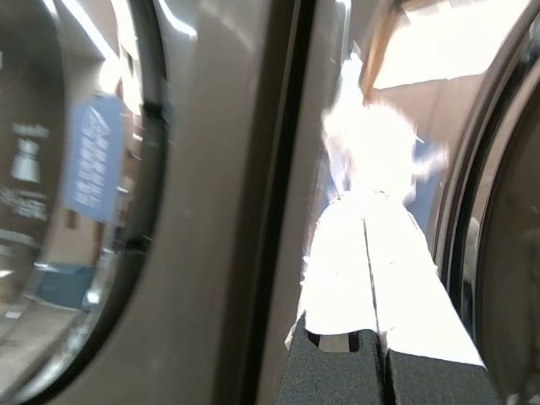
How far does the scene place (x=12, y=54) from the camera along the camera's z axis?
0.490 metres

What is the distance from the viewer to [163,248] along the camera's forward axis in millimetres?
385

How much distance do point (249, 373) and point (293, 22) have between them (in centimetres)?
28.2

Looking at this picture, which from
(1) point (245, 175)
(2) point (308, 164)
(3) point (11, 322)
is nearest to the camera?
(2) point (308, 164)

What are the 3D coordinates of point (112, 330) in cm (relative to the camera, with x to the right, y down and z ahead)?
(-13.2, 10.8, 40.9)

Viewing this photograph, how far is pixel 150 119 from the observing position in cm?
38.9

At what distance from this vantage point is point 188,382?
1.227 ft

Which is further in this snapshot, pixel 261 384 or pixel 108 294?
pixel 108 294

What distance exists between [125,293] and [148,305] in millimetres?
30

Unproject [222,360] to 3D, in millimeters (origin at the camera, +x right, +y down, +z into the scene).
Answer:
(-37, 127, 377)

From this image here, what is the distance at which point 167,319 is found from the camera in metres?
0.379

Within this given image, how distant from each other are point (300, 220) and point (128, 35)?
213 mm

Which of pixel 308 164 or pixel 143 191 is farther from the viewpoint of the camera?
pixel 143 191

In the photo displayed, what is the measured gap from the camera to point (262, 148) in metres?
0.377

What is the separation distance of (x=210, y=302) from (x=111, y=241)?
0.094 metres

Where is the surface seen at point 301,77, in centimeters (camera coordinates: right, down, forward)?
(2.5, -9.3, 35.7)

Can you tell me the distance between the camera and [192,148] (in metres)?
0.384

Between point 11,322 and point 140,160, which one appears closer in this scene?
point 140,160

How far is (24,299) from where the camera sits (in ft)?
1.497

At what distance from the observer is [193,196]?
0.382m

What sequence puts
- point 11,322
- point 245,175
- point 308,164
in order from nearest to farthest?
1. point 308,164
2. point 245,175
3. point 11,322

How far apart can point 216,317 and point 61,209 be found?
162 millimetres

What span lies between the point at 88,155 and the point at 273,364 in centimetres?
21.9
